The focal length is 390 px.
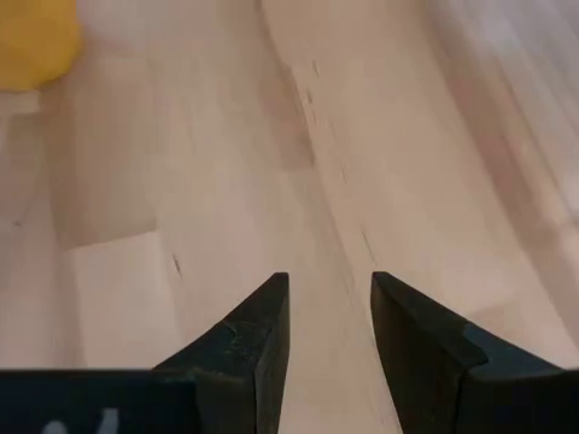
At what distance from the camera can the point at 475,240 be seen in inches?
9.10

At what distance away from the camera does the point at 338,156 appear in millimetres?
233

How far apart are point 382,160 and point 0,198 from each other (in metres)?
0.204

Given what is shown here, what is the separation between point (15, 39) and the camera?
0.181 m

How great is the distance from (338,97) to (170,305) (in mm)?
159

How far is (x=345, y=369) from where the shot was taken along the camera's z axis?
0.630ft

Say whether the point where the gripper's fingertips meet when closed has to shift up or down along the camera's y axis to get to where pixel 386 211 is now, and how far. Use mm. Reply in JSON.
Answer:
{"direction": "up", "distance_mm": 22}

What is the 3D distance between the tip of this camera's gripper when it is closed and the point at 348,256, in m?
0.105

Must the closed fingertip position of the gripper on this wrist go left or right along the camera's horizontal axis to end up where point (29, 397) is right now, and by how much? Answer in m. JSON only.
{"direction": "left", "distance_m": 0.036}

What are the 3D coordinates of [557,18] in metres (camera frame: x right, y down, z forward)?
(0.222, -0.164, 0.317)

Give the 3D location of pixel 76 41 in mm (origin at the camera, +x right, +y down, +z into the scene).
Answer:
(-118, -97, 217)

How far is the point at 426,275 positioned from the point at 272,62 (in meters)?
0.161

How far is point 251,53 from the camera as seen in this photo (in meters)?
0.246

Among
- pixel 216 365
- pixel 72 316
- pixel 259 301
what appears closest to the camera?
pixel 216 365

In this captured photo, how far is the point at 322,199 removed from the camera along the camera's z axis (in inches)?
8.71

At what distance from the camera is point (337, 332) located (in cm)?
19.7

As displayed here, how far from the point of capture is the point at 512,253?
233 mm

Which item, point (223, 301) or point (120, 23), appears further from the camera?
point (120, 23)

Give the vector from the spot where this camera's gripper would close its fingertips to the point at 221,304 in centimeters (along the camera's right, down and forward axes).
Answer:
(-4.6, 2.4, 8.3)

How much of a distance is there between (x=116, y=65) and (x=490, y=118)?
243 millimetres

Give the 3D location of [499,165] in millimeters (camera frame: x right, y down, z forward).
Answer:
(139, -34, 254)

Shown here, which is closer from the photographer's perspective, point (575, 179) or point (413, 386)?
point (413, 386)

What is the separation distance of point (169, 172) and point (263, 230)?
5.9cm

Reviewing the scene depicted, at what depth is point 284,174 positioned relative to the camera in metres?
0.222

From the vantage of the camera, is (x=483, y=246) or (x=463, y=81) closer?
(x=483, y=246)

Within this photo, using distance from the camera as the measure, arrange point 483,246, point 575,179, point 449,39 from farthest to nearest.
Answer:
point 449,39
point 575,179
point 483,246

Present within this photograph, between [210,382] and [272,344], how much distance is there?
1.35 inches
